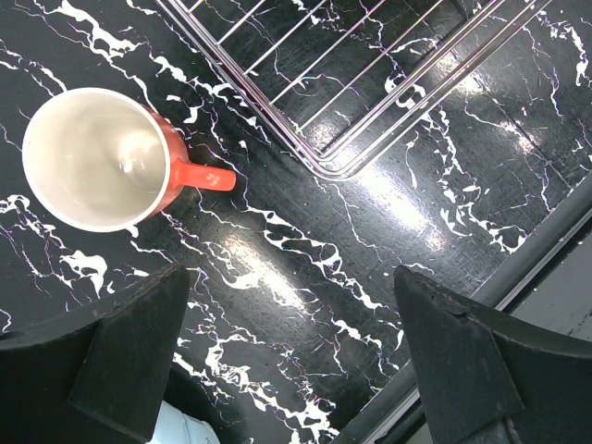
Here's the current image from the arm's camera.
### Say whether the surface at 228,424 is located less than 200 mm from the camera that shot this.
No

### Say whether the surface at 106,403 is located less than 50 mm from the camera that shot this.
No

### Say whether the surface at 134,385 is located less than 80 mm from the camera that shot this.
No

